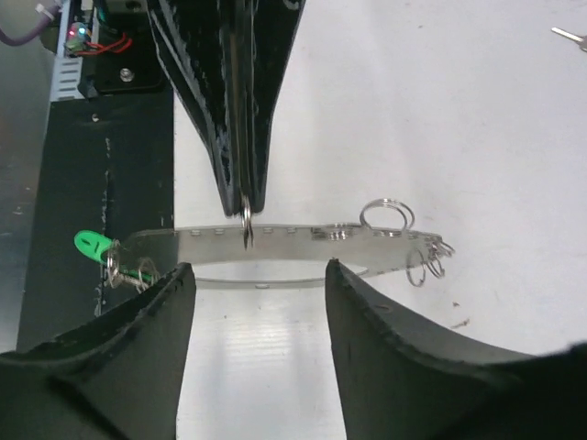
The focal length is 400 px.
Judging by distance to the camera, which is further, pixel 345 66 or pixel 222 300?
pixel 345 66

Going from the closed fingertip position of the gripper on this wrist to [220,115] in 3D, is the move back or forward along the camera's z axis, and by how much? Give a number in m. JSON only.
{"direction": "back", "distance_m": 0.022}

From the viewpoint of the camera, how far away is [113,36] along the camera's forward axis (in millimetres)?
411

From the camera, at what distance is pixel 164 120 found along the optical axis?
15.05 inches

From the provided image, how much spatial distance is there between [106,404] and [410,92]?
412mm

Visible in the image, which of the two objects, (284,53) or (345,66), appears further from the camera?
(345,66)

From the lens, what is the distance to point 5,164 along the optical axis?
35.4 cm

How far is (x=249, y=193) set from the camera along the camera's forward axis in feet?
0.47

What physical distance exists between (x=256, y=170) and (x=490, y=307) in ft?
0.91

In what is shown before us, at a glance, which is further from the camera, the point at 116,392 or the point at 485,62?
the point at 485,62

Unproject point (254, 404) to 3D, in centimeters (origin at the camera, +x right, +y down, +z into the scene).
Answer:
(-3.0, 14.0, 29.5)

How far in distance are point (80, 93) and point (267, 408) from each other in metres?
0.35

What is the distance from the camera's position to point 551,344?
0.33 metres

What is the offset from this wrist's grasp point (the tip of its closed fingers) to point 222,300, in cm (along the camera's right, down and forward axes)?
(-4.6, 4.7, 17.4)

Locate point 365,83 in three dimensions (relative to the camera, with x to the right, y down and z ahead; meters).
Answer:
(0.073, -0.140, 0.413)

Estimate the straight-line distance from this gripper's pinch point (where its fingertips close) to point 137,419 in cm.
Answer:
7.6

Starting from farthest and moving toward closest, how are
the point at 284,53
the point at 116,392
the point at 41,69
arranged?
1. the point at 41,69
2. the point at 284,53
3. the point at 116,392

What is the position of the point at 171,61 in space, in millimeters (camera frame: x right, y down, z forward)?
(-49, -64, 156)

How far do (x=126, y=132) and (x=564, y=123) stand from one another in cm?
43.0

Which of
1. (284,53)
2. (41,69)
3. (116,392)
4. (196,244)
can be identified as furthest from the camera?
(41,69)

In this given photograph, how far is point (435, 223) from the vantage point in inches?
14.19

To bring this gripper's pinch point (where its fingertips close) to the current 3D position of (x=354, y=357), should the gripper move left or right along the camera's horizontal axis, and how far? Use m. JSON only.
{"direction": "right", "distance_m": 0.029}

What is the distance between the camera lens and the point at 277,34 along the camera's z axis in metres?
0.12

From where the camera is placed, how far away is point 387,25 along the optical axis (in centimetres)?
44.4

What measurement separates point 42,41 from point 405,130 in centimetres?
39.8

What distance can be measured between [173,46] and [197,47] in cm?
3.4

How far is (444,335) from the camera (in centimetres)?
8.4
